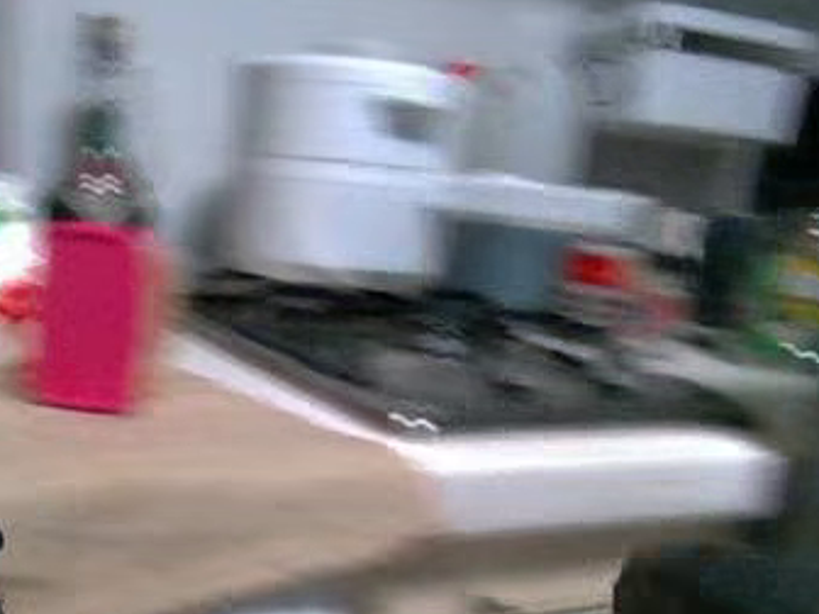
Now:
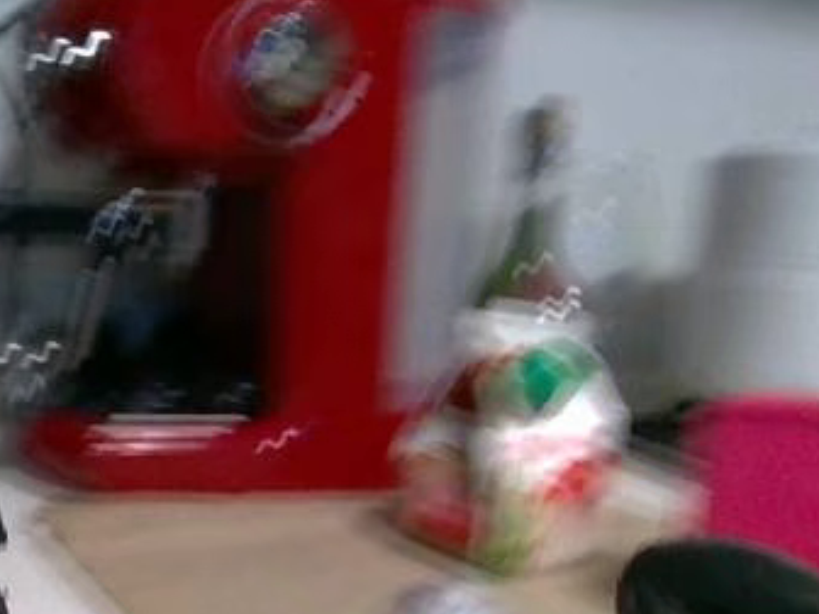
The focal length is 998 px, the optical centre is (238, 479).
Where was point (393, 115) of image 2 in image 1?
out of view
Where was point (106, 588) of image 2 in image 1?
out of view
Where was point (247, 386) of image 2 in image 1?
out of view
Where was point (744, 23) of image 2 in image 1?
out of view
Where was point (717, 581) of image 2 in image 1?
on the gripper
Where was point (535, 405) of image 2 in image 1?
out of view
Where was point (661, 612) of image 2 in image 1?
on the gripper
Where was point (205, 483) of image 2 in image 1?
out of view
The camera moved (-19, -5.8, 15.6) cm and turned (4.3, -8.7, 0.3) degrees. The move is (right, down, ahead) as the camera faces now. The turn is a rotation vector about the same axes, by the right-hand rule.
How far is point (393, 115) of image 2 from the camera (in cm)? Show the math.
Match in image 1: out of view, so can't triangulate
Depth ≈ 49.1 cm
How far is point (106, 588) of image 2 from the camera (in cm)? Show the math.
Match in image 1: out of view, so can't triangulate
Depth ≈ 39.7 cm
